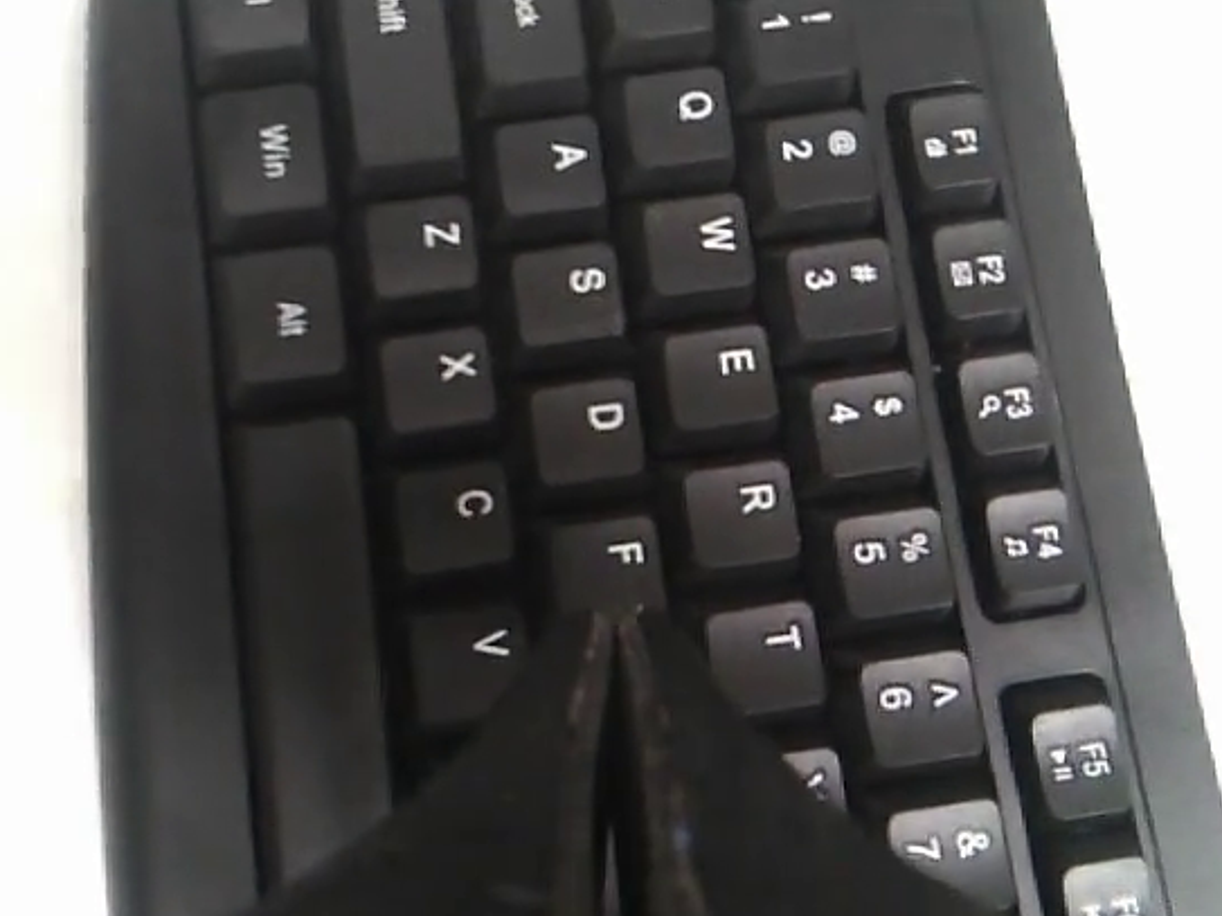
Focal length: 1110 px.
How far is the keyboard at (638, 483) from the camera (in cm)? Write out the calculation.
Actual size ≈ 14.4 cm
Edges: (93, 483), (1146, 483)
Size in pixels = 1146 - 93 = 1053 px
Depth = focal length · actual size / size in pixels = 1110 · 14.4 / 1053 = 15.2 cm
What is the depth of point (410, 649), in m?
0.144
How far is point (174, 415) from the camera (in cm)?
15.0
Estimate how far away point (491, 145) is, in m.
0.155
